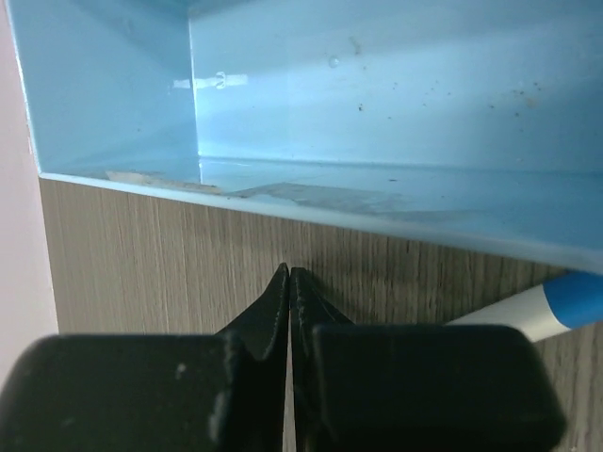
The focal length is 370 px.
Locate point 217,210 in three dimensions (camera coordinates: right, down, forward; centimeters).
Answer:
(-4.2, -0.9, 18.3)

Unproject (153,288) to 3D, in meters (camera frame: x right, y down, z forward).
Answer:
(-0.095, 0.039, 0.235)

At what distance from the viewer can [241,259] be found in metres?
0.176

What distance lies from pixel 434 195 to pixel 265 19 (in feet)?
0.309

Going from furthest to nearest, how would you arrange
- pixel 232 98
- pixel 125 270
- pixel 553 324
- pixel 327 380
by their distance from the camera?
1. pixel 125 270
2. pixel 232 98
3. pixel 553 324
4. pixel 327 380

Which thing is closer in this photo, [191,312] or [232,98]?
[232,98]

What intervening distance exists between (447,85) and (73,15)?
0.131m

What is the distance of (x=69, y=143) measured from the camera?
0.442ft

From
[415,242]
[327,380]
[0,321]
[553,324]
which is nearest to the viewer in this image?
[327,380]

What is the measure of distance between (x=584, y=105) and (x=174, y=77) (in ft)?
0.497

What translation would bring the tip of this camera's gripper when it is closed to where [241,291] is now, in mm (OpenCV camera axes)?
(-26, 12, 30)

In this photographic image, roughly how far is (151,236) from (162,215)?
21mm

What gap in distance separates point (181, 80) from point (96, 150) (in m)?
0.051

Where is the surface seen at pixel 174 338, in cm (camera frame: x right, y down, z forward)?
(-1.2, 1.0, 3.5)

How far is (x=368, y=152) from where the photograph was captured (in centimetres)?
12.2

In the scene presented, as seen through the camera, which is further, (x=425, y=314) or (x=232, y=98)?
(x=232, y=98)

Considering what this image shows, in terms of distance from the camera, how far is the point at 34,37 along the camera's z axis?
0.124 m

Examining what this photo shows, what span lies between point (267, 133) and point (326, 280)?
0.063 meters

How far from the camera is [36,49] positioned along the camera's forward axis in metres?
0.125

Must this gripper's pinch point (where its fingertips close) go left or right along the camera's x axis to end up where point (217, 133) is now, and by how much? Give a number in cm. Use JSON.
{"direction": "left", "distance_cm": 3.5}

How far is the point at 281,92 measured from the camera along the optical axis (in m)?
0.141

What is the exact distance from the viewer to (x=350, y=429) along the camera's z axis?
33 mm

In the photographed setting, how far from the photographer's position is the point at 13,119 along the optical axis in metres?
0.334

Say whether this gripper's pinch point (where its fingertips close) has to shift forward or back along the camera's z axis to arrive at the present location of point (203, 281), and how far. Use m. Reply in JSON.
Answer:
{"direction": "forward", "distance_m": 0.049}

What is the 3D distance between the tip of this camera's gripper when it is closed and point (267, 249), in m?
0.021

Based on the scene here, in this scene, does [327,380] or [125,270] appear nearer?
[327,380]

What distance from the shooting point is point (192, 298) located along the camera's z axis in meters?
0.207
